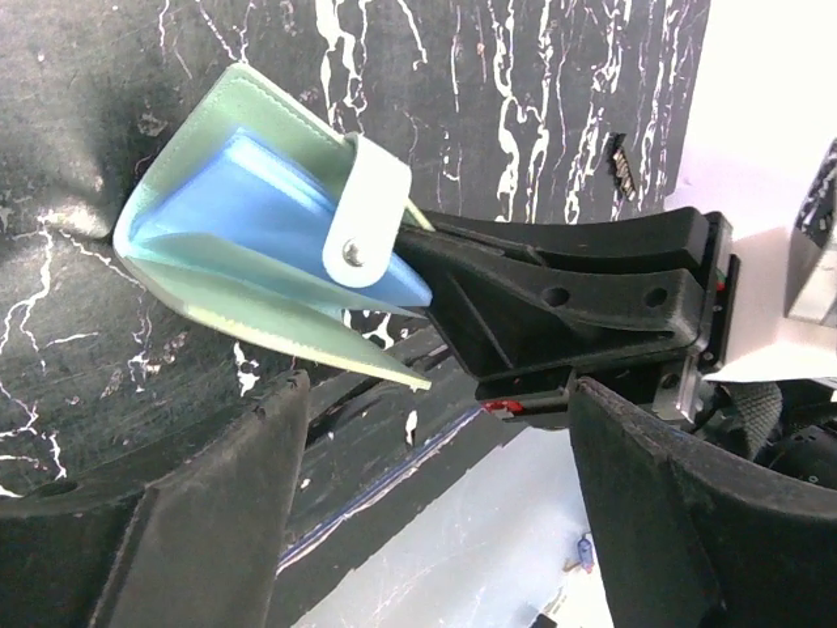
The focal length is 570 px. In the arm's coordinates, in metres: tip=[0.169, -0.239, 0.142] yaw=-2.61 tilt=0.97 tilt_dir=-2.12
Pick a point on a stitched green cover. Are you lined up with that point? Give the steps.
Stitched green cover: pixel (283, 319)
Going straight down, the gripper lands at: (290, 321)
Gap right in the picture ≈ -0.001 m
Gap up in the picture ≈ -0.001 m
Picture right, in the arm's axes = (cos(yaw), sin(yaw)) = (cos(-2.61), sin(-2.61)) = (-0.862, -0.507)
Picture up, in the arm's axes = (-sin(yaw), cos(yaw)) = (0.507, -0.862)
Move = gap right * picture right + gap up * picture up = -0.001 * (-0.862, -0.507) + (-0.001) * (0.507, -0.862) = (0.000, 0.001) m
Goal = tip + move = (0.169, -0.239) + (0.000, 0.001) = (0.169, -0.238) m
Distance to move = sqrt(0.000^2 + 0.001^2) = 0.001 m
Lined up (within 0.02 m)? 0.001 < 0.02, so yes
